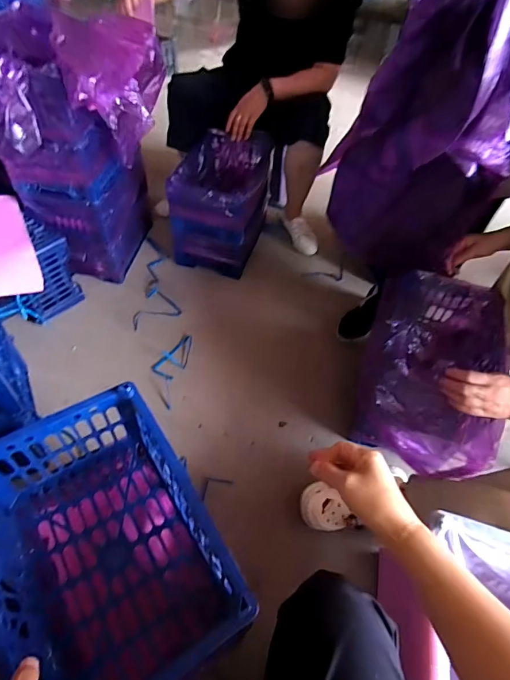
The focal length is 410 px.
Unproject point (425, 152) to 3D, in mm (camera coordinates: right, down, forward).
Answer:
(267, -293, 650)

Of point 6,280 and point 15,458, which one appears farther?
point 6,280

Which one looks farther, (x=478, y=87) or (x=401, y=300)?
(x=401, y=300)

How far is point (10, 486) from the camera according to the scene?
0.594 m

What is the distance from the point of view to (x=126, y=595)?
53.8 cm

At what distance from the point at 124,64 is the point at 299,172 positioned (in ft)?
2.031

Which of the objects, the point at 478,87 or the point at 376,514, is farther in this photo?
the point at 478,87

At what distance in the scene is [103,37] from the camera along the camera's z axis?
0.844m

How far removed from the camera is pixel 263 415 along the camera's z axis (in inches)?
42.79

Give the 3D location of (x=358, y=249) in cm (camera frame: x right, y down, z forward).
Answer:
(27.8, -24.2, 110.8)

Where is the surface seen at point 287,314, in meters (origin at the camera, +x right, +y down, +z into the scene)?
(0.105, -0.082, 1.321)

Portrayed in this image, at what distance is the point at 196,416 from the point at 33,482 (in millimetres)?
493

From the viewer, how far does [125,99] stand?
0.889 m

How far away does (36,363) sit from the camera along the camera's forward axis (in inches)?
44.98

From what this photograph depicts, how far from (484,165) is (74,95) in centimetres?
79.0

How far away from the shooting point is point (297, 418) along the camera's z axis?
3.553ft

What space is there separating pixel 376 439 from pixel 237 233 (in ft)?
2.290

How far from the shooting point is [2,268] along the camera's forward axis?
1.008 m

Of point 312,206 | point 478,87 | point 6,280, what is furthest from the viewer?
point 312,206

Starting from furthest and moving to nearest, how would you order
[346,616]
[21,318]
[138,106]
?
[21,318] > [138,106] > [346,616]

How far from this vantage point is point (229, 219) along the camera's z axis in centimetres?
119.6

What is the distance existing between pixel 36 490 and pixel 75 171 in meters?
0.790

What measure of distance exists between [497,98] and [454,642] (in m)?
0.698
